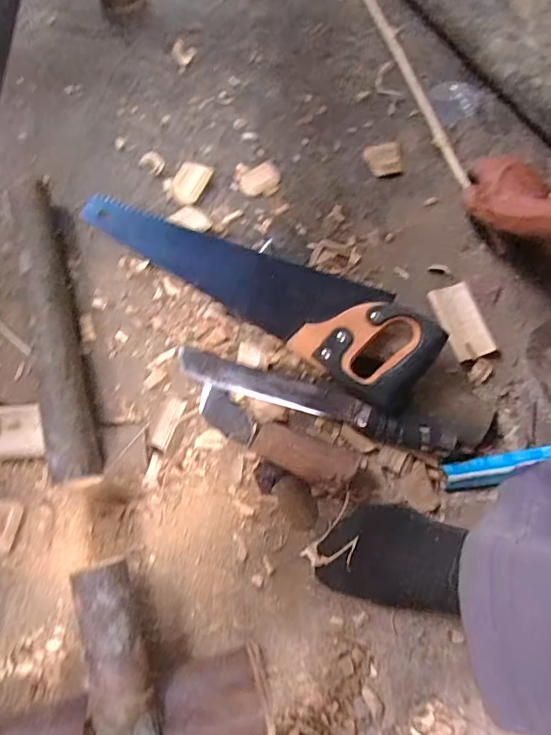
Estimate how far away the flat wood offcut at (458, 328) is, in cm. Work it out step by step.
Edges: (443, 287), (479, 359)
Real size ≈ 9.9 cm
Size in pixels = √((479 - 443)² + (359 - 287)²) = 80 px
Focal length ≈ 500 px
Depth = focal length × real size / size in pixels = 500 × 9.9 / 80 = 61.9 cm
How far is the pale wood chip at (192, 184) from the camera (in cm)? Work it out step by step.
Edges: (202, 164), (178, 204)
Real size ≈ 6.3 cm
Size in pixels = √((202 - 178)² + (204 - 164)²) = 47 px
Depth = focal length × real size / size in pixels = 500 × 6.3 / 47 = 67.0 cm
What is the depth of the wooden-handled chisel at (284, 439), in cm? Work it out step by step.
Edges: (199, 406), (353, 479)
Real size ≈ 19.3 cm
Size in pixels = √((353 - 199)² + (479 - 406)²) = 170 px
Depth = focal length × real size / size in pixels = 500 × 19.3 / 170 = 56.8 cm
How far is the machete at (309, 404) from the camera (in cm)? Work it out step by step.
Edges: (179, 355), (470, 452)
Real size ≈ 36.1 cm
Size in pixels = √((470 - 179)² + (452 - 355)²) = 307 px
Depth = focal length × real size / size in pixels = 500 × 36.1 / 307 = 58.8 cm
